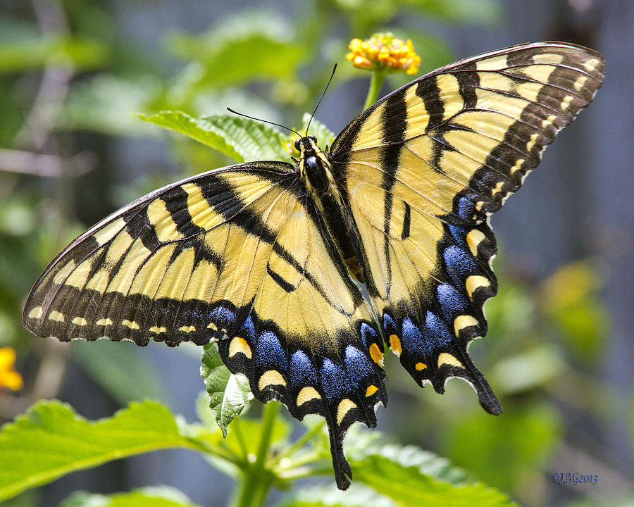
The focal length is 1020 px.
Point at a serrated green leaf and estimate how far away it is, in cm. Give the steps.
Position in the image: (227, 134)
Edge pixels: (138, 114), (287, 153)
Size in pixels = sqrt((287 - 138)**2 + (153 - 114)**2) = 154 px
Physical size ~ 2.6 cm
Depth = focal length * physical size / size in pixels = 1020 * 2.6 / 154 = 17.2 cm
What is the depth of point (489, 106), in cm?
17.3
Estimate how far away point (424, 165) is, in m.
0.180
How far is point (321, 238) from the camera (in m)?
0.187
